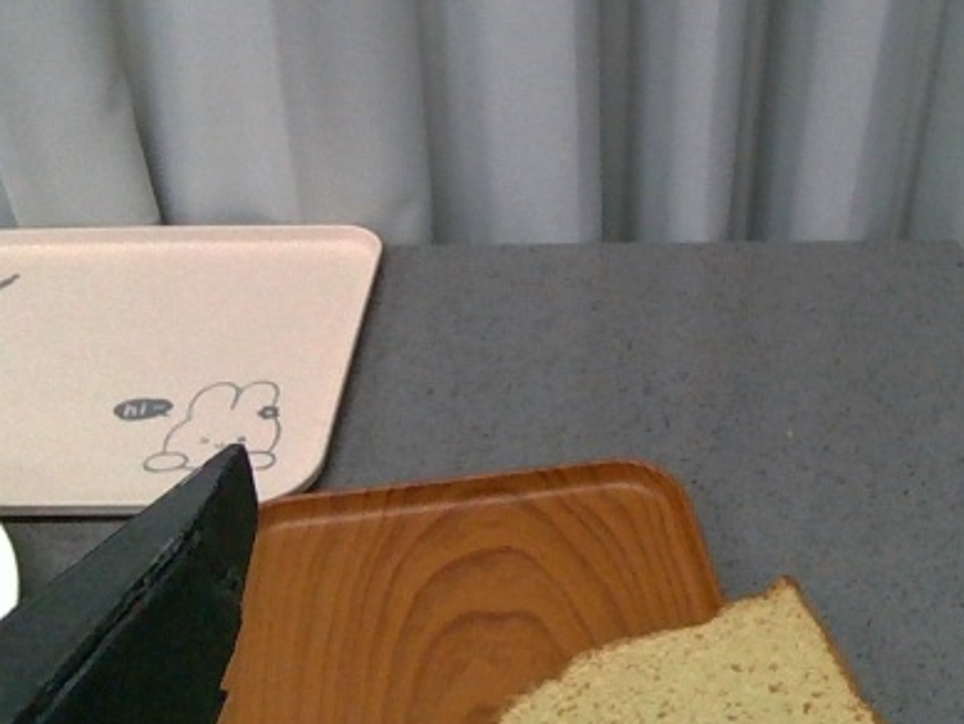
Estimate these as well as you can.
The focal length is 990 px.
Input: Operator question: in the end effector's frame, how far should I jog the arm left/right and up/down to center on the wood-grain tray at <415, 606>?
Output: It's 73 mm left and 285 mm down in the gripper's frame.
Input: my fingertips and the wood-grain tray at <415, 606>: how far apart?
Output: 369 mm from the fingertips.
